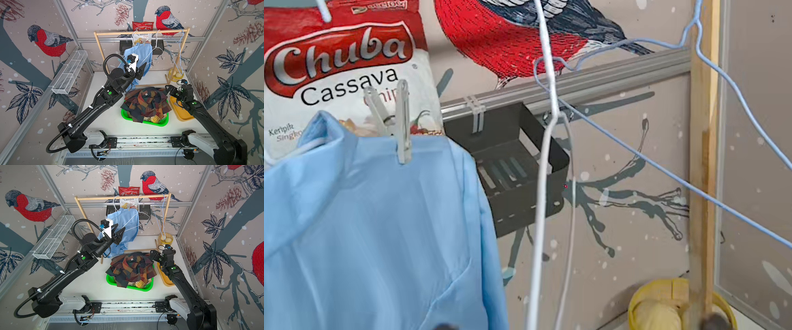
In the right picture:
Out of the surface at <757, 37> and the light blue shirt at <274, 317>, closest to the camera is the light blue shirt at <274, 317>.
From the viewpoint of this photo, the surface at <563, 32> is 65.6 centimeters away.
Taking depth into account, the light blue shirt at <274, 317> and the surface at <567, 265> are 59.6 centimeters apart.
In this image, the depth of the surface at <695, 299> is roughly 52.2 centimeters.
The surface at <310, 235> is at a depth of 25.3 centimeters.
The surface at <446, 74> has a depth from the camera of 59.1 centimeters.
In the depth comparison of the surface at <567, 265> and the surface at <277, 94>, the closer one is the surface at <277, 94>.
